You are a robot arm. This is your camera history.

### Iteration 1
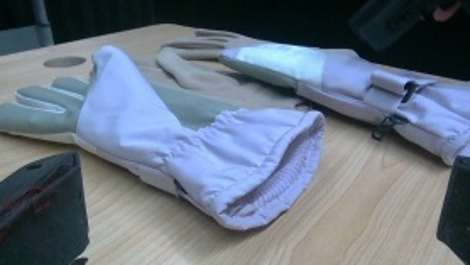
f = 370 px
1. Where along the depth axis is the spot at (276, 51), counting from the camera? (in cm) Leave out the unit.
34.6
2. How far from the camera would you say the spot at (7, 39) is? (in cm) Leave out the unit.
108.2

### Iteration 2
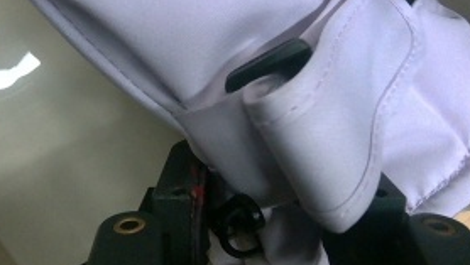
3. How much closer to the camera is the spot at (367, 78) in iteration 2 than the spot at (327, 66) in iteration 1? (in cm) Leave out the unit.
23.4

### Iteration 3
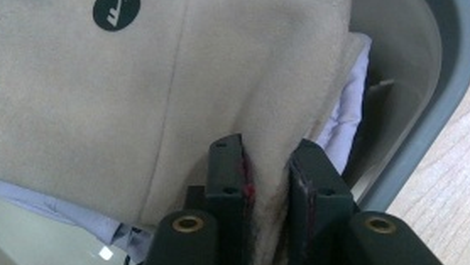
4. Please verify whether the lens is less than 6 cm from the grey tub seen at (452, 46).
Nope
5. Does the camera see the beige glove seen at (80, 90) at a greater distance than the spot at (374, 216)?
Yep
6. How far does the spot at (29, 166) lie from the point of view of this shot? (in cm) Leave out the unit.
8.7
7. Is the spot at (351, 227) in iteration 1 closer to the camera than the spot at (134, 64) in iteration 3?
Nope
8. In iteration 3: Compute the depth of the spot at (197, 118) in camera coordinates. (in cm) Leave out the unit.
10.0
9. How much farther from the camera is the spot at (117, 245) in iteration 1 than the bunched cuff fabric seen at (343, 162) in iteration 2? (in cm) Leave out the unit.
10.8
